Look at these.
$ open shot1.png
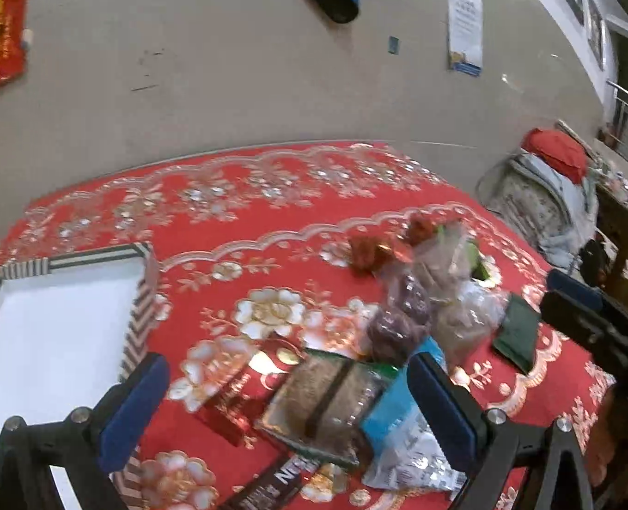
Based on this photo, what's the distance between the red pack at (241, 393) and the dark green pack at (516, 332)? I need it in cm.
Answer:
24.9
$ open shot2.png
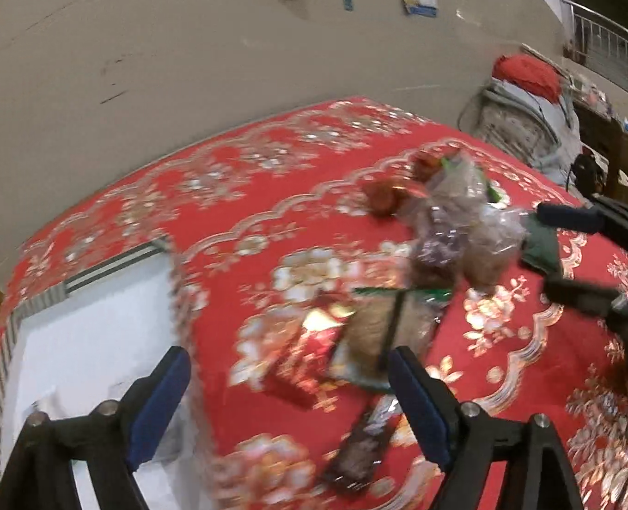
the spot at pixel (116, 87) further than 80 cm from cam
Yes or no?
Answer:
No
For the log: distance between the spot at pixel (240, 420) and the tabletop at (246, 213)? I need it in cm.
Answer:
21.0
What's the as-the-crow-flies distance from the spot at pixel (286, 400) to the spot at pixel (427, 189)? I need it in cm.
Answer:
21.6
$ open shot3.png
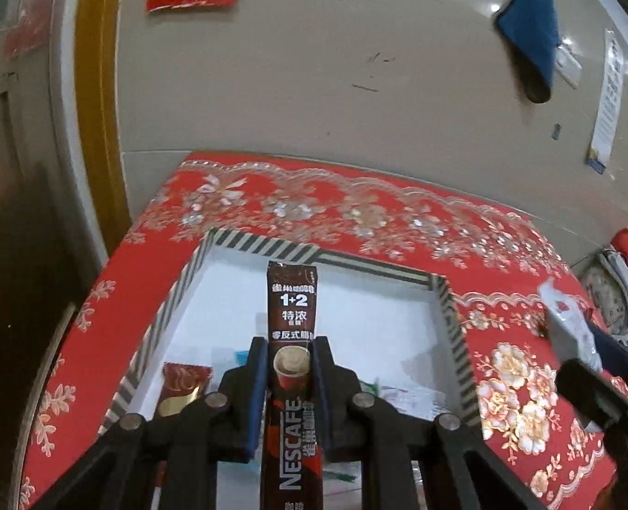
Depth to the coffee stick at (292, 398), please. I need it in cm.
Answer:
10.2
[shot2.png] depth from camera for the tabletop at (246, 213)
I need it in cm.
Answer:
29.6
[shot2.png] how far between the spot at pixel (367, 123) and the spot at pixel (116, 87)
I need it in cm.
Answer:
46.7
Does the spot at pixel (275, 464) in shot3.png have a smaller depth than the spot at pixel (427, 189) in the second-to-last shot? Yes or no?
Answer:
Yes
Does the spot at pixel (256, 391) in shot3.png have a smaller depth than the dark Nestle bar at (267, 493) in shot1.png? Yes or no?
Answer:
Yes
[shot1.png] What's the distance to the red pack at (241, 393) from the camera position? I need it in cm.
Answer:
15.9
